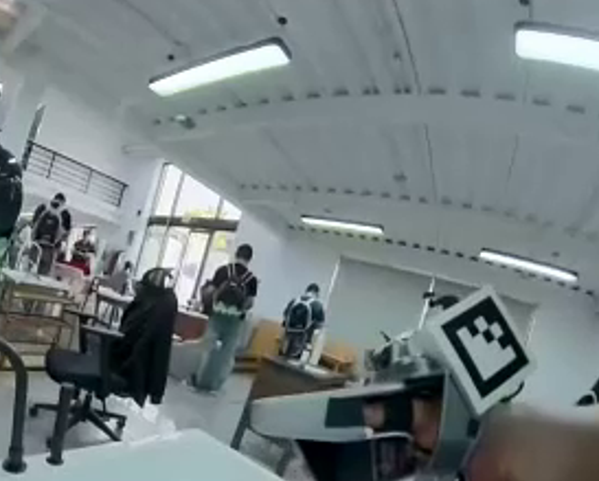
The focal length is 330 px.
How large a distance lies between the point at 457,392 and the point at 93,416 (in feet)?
4.876

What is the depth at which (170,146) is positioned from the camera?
307.8 cm

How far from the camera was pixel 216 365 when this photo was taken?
104.35 inches

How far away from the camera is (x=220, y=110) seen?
2.579 metres

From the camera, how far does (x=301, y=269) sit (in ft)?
13.910

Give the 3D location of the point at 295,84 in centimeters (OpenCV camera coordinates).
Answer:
(1.6, -96.5, 218.4)

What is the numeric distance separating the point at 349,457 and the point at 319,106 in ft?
7.428

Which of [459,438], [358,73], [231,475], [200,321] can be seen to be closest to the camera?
[459,438]

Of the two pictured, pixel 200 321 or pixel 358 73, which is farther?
pixel 200 321

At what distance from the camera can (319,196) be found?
369.1 cm

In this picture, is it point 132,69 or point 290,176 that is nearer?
point 132,69

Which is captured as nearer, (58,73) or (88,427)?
(88,427)

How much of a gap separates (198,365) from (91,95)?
2.413 meters

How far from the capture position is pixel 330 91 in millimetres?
2187

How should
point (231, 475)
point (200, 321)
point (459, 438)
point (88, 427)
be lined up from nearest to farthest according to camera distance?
point (459, 438), point (231, 475), point (88, 427), point (200, 321)

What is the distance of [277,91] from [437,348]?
2346 mm

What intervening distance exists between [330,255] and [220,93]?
7.834 ft

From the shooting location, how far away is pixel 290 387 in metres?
1.585

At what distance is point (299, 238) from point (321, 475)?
4.145 m

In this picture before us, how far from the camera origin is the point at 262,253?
4248 millimetres

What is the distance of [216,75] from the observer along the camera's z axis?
5.963 feet

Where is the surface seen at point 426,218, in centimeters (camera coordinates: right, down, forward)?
(120.1, -23.3, 343.3)

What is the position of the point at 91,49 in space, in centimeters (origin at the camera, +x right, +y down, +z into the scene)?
(-121.6, -138.1, 192.2)
